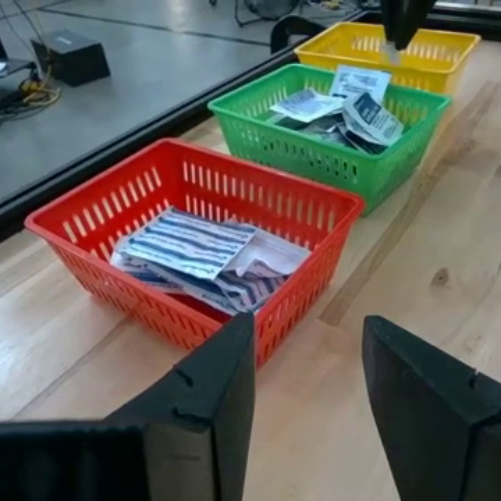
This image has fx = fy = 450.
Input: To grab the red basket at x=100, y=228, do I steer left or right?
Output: left
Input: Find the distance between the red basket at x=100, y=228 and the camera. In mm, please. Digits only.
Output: 278
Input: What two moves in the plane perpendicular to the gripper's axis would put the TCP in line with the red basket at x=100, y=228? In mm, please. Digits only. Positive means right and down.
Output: (-116, 25)
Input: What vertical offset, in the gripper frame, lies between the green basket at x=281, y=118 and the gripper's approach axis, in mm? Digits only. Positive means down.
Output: -36
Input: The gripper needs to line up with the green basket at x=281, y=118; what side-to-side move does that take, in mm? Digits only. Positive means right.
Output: -3
